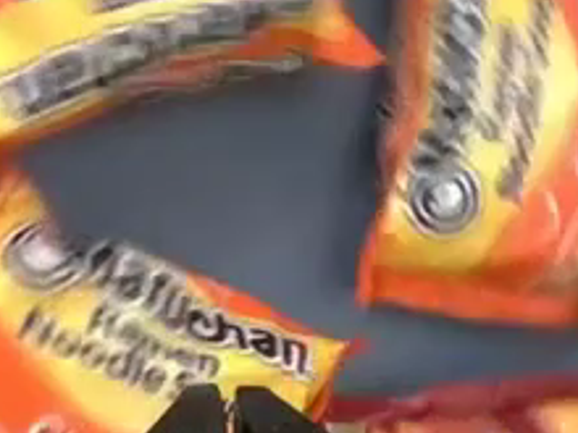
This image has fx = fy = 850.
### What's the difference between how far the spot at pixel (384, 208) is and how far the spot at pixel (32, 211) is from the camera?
around 4.7 cm

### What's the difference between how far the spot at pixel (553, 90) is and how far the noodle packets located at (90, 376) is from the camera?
around 6.7 cm

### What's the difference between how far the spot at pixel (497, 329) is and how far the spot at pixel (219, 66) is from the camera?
around 6.8 cm

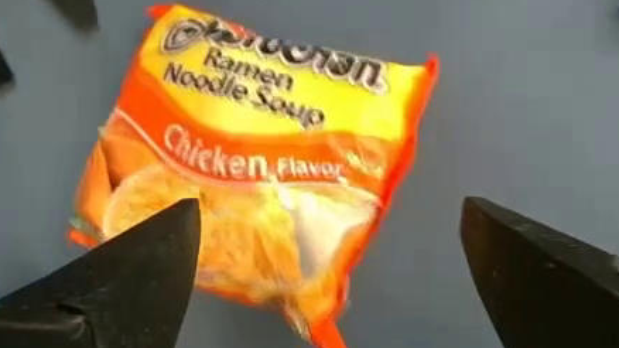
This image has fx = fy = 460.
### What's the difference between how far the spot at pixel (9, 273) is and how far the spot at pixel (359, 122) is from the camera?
around 5.0 cm

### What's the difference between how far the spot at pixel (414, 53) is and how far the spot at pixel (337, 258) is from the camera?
around 4.6 cm

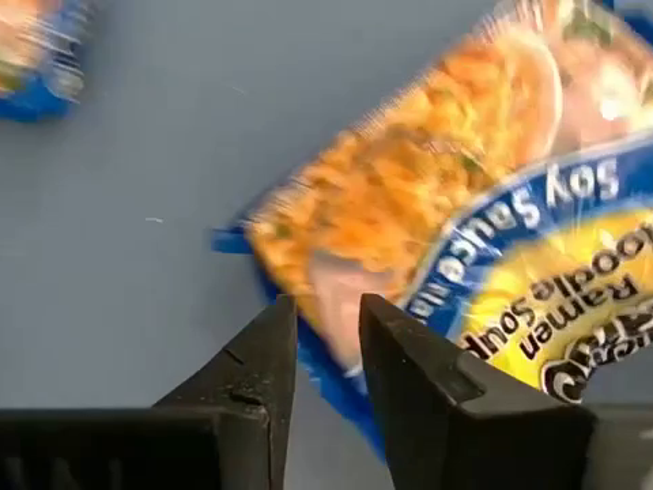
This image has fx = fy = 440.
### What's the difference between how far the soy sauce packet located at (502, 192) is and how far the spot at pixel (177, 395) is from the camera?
around 6.2 cm

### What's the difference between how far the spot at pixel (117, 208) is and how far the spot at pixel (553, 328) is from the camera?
around 4.3 cm

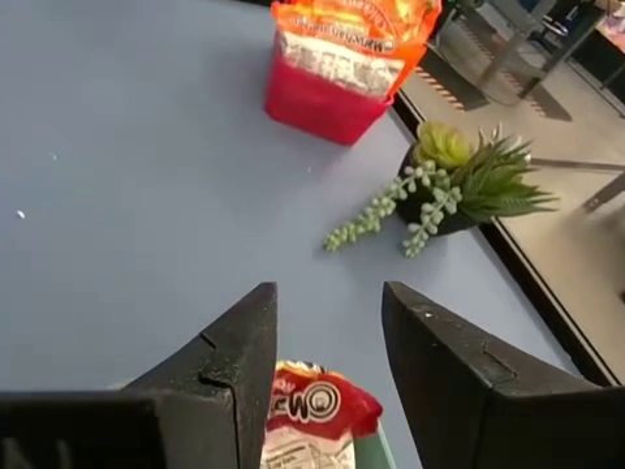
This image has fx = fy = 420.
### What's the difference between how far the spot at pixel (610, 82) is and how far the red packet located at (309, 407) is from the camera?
around 388.6 cm

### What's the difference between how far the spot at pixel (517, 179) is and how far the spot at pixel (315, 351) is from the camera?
around 6.5 cm

